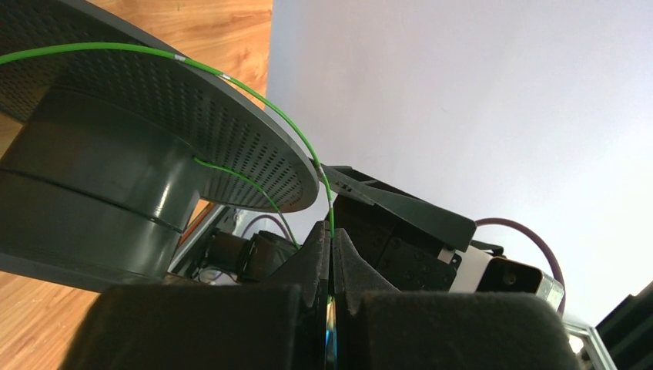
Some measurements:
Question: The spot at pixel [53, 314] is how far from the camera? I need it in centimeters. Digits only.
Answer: 27.8

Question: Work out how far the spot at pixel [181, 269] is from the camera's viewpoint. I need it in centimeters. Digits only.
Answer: 48.4

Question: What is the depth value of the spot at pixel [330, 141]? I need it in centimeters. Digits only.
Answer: 76.0

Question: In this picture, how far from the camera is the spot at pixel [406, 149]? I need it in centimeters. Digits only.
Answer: 73.1

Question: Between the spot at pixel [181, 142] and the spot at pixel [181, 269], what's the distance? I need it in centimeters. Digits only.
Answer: 38.1

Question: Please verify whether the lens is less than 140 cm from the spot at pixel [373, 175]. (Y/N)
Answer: Y

